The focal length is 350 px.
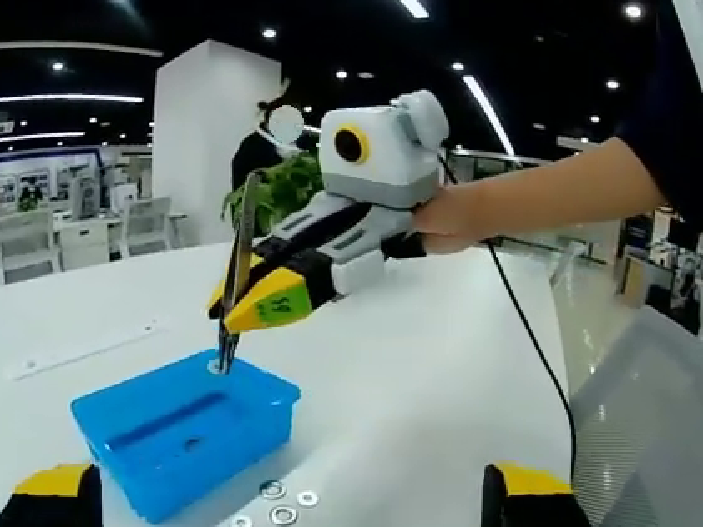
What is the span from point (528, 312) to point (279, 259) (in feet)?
2.36

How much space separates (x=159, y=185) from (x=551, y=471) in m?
3.91

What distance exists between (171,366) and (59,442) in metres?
0.14

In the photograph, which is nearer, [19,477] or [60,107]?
[19,477]

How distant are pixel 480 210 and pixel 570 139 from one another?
628.4 cm

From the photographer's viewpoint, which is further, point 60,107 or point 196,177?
point 60,107

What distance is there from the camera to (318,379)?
1.306 ft

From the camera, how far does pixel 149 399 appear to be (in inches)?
10.45

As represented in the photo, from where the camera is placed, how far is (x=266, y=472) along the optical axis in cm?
23.9

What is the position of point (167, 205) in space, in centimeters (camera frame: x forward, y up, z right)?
(269.8, 53.6, -153.8)

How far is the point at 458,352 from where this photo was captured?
0.51 m

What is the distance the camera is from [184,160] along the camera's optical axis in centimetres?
306.7

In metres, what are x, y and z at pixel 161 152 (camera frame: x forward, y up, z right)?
(3.255, 1.263, -1.964)

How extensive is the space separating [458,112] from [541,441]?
561.4 centimetres

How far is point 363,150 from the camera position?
8.50 inches

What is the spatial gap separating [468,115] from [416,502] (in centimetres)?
579.7

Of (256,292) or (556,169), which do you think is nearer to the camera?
(256,292)

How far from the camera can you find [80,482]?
6.2cm

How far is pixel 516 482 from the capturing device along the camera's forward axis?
8.2 centimetres

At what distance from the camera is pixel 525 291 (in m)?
0.97

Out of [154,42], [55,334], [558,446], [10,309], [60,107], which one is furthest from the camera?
[60,107]

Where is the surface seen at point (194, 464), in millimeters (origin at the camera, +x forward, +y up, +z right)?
(188, -132, -101)

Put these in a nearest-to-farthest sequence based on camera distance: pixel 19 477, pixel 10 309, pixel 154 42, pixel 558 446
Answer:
pixel 19 477 < pixel 558 446 < pixel 10 309 < pixel 154 42
